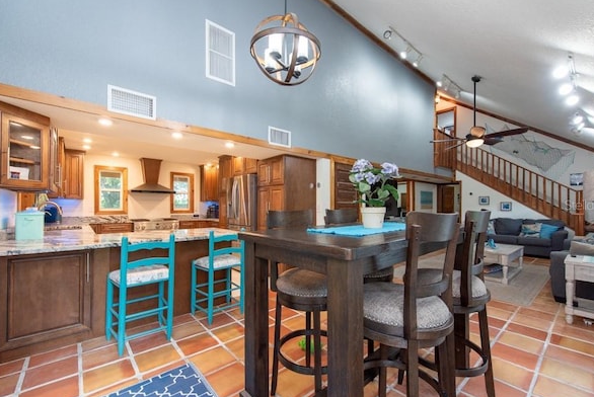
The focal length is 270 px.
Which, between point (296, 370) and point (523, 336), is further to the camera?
point (523, 336)

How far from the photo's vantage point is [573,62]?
127 inches

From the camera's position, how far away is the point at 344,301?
1015mm

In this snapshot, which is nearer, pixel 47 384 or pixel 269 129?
pixel 47 384

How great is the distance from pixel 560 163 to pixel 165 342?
1023 cm

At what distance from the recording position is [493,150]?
8.39m

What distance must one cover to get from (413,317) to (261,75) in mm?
3883

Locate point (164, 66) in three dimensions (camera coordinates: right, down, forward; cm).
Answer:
(-152, -152, 315)

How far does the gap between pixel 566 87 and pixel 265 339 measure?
4.93 metres

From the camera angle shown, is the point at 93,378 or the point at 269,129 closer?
the point at 93,378

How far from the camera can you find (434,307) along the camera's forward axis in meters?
1.22

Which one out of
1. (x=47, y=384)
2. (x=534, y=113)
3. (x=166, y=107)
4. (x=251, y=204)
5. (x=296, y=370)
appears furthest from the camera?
(x=534, y=113)

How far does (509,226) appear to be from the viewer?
6961 mm

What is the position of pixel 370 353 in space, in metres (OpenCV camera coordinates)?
(0.52, 1.10, 1.87)

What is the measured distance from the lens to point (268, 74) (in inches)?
86.6

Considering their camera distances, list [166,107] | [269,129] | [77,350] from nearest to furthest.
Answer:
[77,350], [166,107], [269,129]

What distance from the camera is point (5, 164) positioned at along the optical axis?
2325 millimetres

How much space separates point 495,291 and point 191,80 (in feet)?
16.3

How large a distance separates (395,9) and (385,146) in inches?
103

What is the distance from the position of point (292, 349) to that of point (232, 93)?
3182mm

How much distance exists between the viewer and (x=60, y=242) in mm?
2382

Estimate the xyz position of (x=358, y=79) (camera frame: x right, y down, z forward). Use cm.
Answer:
(127, -245, 560)

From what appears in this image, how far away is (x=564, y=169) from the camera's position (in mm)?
7503
